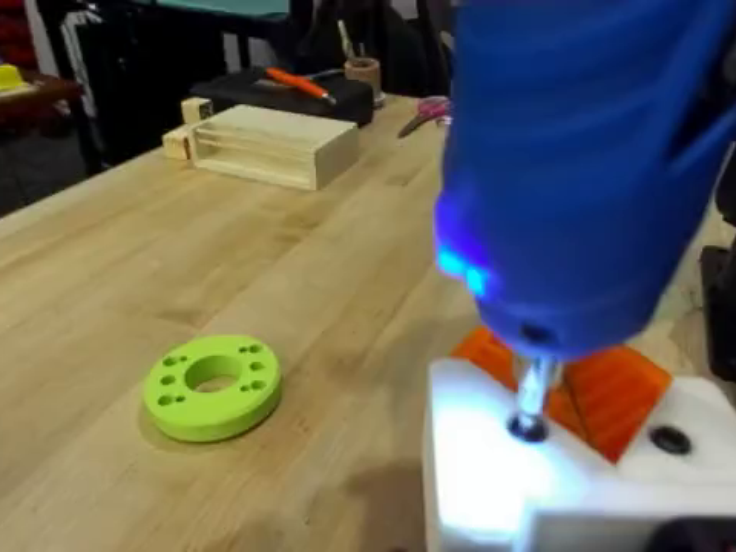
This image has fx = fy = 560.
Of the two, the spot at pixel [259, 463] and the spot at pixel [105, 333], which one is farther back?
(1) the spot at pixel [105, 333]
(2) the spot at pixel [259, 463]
1

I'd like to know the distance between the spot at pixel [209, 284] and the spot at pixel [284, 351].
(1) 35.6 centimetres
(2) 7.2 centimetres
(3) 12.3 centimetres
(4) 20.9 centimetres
3

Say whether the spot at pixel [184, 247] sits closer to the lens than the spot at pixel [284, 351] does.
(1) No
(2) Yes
1

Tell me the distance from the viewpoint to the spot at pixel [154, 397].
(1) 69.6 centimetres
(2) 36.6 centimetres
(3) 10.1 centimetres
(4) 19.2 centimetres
2

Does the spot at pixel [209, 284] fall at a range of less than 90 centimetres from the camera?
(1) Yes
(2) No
1

